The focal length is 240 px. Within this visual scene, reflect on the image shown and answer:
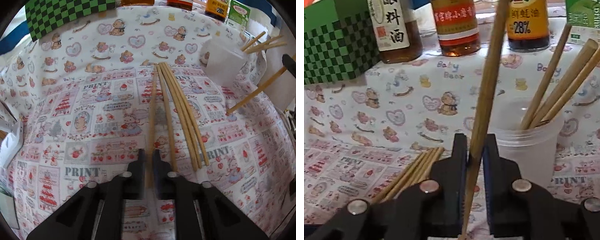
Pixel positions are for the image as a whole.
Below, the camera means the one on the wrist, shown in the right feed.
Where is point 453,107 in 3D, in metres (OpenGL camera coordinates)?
(0.002, 0.018, -0.338)

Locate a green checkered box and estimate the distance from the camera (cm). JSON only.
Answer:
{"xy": [329, 39], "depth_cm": 30.7}

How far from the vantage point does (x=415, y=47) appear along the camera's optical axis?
1.143 ft

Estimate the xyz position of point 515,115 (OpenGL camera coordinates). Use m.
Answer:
(0.082, 0.005, -0.297)

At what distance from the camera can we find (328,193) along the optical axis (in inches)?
12.80

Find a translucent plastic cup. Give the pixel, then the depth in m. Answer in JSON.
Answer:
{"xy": [527, 135], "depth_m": 0.213}

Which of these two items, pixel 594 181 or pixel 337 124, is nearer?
pixel 594 181

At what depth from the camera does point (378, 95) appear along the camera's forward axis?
36.4cm

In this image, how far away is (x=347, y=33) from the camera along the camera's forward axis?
0.999 feet

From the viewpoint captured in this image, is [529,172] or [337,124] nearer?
[529,172]

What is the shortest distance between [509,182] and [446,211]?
2.8 cm

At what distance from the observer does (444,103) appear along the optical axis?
338mm

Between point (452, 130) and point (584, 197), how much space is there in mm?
213

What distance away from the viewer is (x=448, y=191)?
0.274 ft

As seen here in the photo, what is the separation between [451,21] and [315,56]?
0.762 ft

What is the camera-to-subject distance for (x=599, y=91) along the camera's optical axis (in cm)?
26.3

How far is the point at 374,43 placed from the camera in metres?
0.369

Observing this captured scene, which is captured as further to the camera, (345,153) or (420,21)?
(345,153)

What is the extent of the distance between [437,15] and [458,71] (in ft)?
0.279
